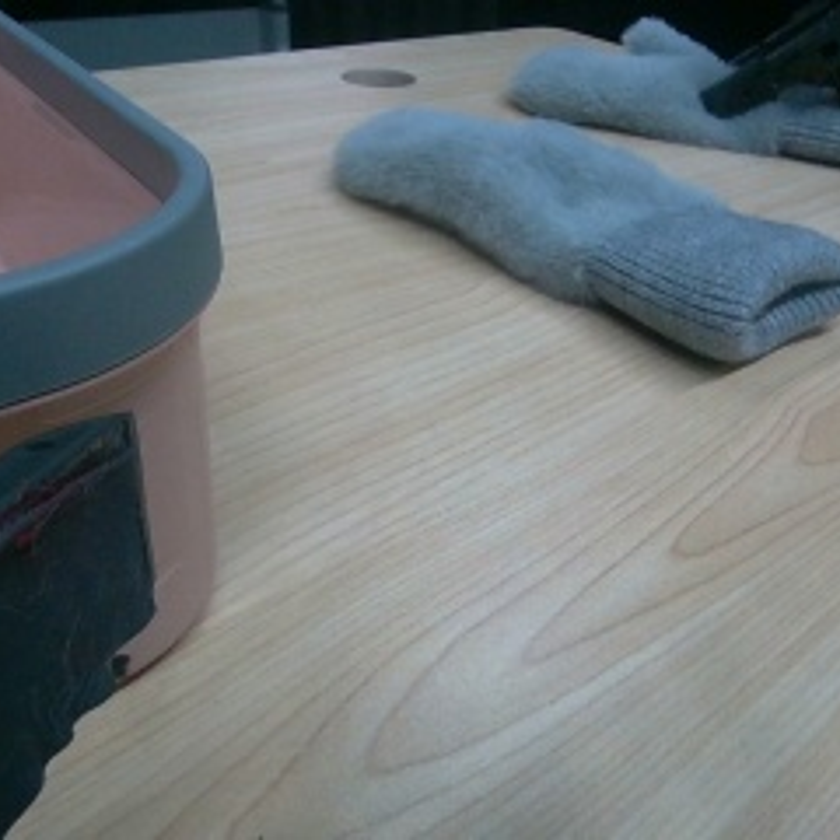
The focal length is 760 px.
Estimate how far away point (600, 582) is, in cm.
17.6
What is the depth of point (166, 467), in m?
0.127
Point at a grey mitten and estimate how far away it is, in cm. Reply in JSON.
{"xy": [614, 236], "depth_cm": 26.8}
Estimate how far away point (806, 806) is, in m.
0.137
